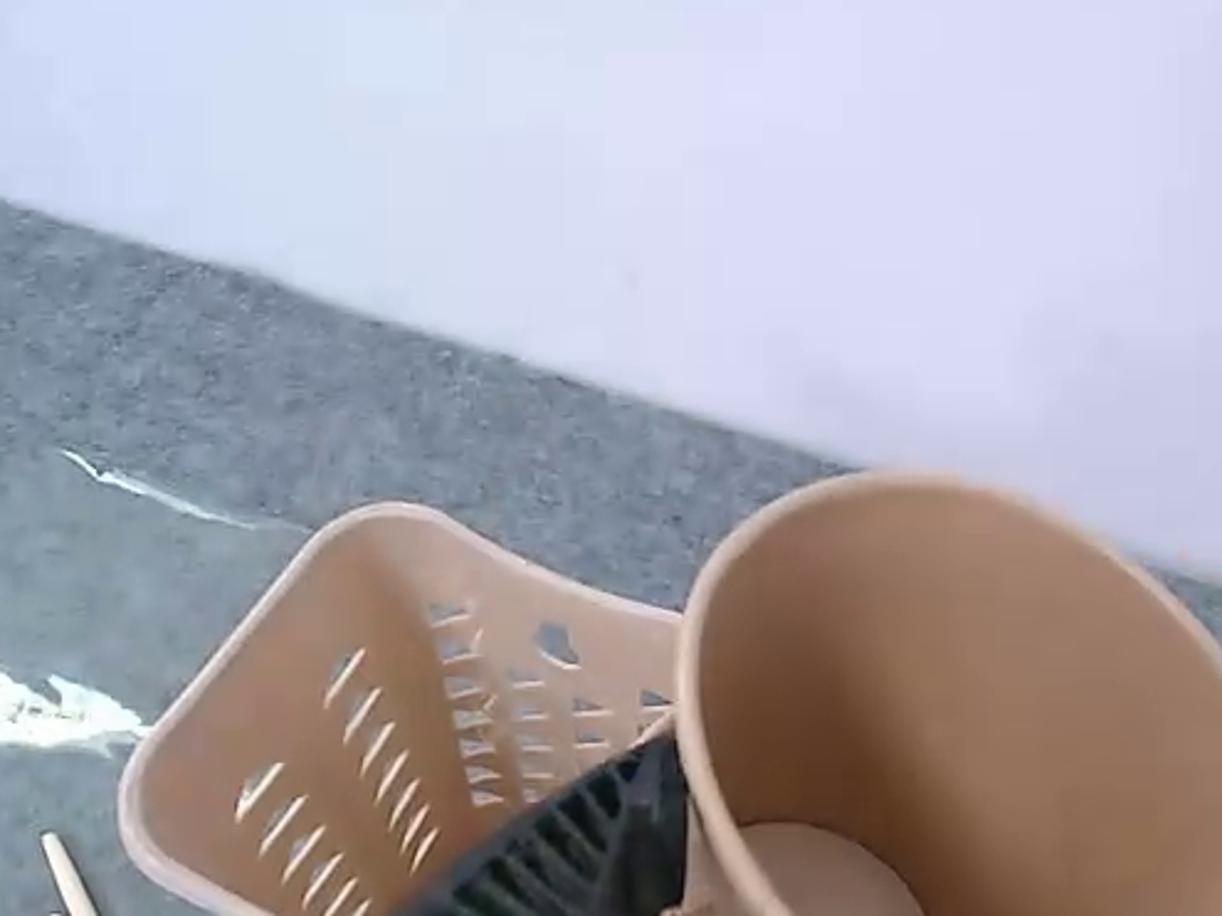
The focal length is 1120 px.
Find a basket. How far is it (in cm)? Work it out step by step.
Position in the image: (245, 786)
Edges: (146, 875), (560, 576)
Size in pixels = sqrt((560 - 146)**2 + (875 - 576)**2) = 511 px
True size ~ 8.3 cm
Distance = focal length * true size / size in pixels = 1120 * 8.3 / 511 = 18.2 cm
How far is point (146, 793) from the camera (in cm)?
17.4
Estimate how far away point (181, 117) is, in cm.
38.4
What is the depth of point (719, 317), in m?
0.387
